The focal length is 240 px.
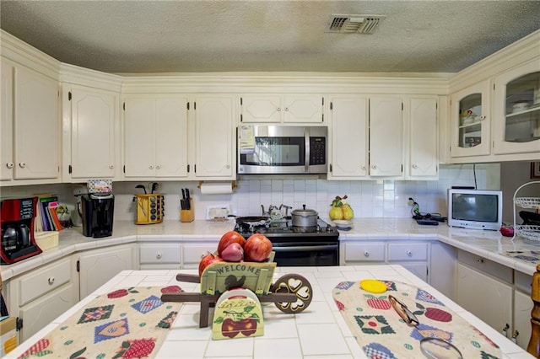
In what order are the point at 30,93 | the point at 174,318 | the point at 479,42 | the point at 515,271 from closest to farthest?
the point at 174,318, the point at 515,271, the point at 30,93, the point at 479,42

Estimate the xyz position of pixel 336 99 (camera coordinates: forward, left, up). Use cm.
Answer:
(227, -63, 77)

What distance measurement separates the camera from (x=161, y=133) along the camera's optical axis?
7.34 ft

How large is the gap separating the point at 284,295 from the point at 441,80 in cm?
255

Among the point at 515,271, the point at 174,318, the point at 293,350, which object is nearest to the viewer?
the point at 293,350

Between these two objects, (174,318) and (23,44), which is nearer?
(174,318)

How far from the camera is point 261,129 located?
7.14ft

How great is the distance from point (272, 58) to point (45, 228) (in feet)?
7.99

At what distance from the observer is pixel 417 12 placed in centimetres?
160

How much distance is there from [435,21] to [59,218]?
3418mm

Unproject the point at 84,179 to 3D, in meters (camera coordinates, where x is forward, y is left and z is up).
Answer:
(2.04, 1.59, 0.00)

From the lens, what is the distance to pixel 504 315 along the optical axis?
1458mm

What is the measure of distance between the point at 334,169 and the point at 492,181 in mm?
1749

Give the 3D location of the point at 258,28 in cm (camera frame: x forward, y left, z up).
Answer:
(176, 8, 112)

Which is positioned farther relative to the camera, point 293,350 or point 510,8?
point 510,8

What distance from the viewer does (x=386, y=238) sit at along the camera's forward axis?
1.98 metres

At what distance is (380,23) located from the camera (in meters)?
1.71

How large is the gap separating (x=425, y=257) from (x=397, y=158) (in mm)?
906

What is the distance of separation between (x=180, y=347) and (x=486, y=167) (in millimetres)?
3239

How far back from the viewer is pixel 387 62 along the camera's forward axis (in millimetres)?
2328

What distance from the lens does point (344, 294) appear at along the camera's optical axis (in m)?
0.97

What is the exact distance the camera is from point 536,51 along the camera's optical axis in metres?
1.56

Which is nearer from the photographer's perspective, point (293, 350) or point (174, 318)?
point (293, 350)
